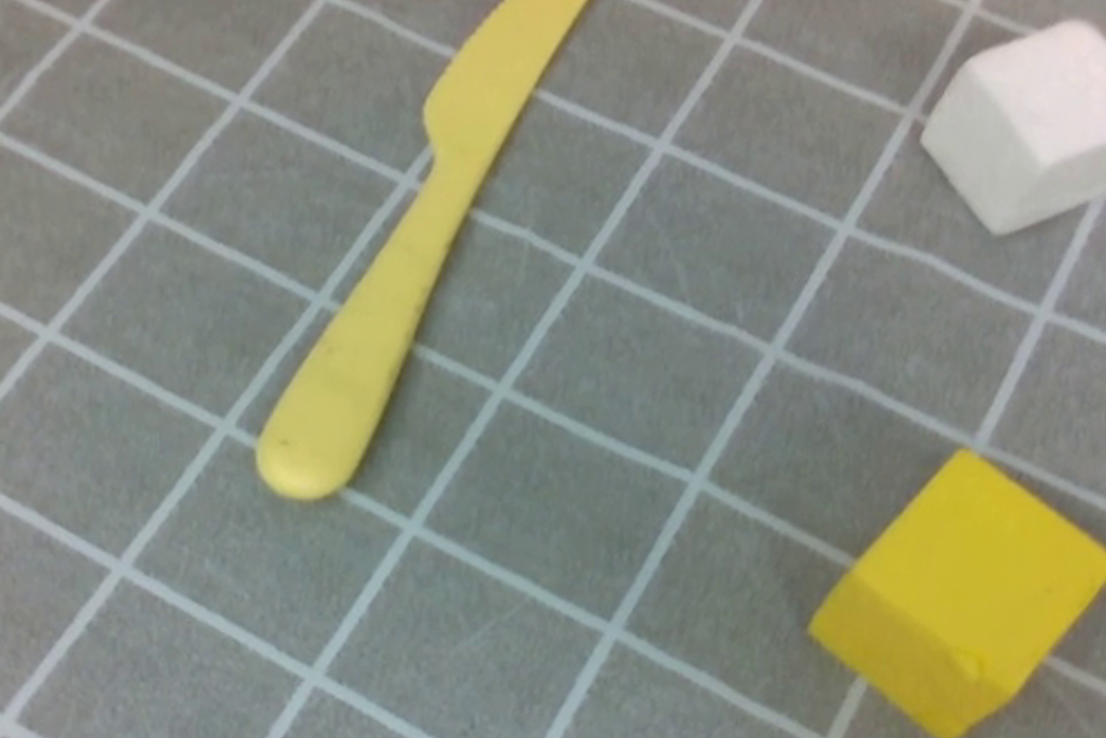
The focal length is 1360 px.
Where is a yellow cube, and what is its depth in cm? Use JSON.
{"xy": [972, 586], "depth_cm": 24.0}
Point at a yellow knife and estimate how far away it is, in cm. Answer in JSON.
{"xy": [324, 422], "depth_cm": 28.2}
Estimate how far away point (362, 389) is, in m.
0.286
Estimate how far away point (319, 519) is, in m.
0.282
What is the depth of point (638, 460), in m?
0.287
